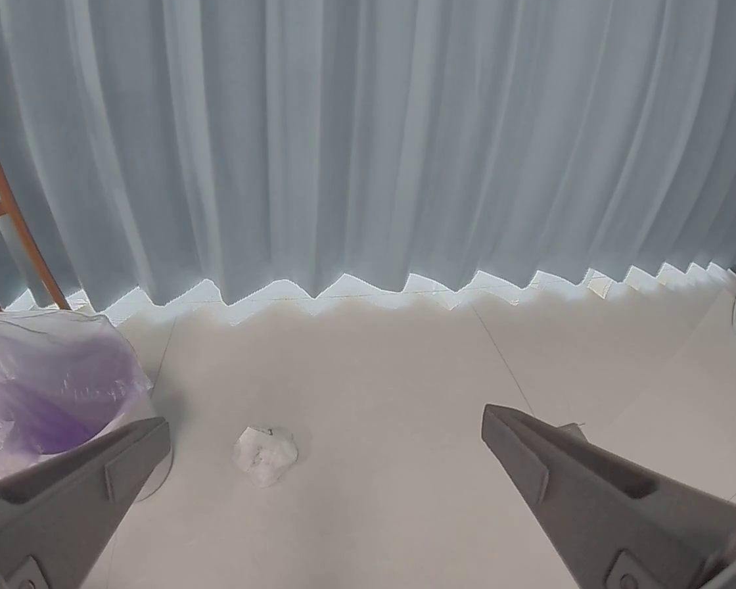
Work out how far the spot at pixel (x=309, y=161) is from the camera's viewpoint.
633 mm.
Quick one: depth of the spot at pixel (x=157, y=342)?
721 mm.
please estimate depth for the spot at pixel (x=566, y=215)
830 mm.
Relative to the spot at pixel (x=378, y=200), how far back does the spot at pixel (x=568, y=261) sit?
174 mm.
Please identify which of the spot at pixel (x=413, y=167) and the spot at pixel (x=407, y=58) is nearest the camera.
The spot at pixel (x=407, y=58).
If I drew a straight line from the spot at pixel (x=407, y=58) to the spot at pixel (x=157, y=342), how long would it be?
824 mm.
